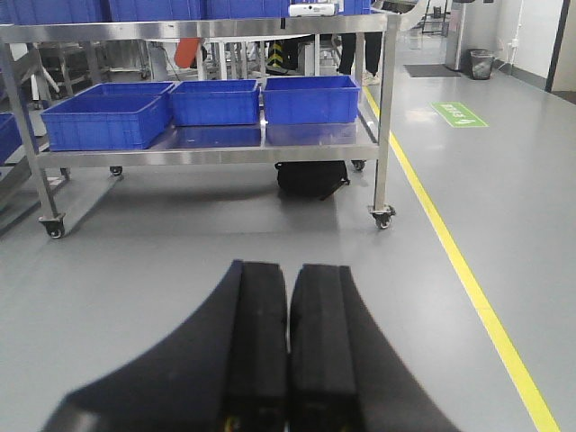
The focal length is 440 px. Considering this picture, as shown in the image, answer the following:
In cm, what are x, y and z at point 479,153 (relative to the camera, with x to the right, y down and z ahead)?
(119.9, -25.3, 272.6)

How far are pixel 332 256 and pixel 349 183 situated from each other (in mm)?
686

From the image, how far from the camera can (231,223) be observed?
6.495ft

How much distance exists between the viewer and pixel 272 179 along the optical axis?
2.404 metres

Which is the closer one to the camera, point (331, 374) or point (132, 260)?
point (331, 374)

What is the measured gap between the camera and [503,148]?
2.788 meters

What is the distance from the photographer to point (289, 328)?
0.095 metres

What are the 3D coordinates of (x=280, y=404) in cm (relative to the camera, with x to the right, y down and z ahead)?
(0.0, 3.6, 7.6)

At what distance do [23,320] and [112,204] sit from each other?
0.811m

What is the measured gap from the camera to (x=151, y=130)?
1.872 m

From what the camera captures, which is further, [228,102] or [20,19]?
[228,102]

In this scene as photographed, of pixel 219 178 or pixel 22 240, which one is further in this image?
pixel 219 178

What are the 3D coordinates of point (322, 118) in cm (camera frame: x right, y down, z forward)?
(18.9, -35.7, 206.4)

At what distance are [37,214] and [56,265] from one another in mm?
498

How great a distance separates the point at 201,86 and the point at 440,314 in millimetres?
1534

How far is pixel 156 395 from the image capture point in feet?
0.215

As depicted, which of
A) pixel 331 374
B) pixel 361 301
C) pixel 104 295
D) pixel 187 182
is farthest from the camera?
pixel 187 182

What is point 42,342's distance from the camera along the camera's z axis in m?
1.351

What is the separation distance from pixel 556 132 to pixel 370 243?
2039 millimetres

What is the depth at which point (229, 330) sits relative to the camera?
0.286 feet

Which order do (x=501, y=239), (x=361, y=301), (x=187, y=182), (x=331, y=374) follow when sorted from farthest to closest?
(x=187, y=182) > (x=501, y=239) > (x=361, y=301) > (x=331, y=374)

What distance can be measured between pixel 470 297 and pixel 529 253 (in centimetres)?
42.2

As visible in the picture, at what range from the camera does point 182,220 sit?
6.628ft
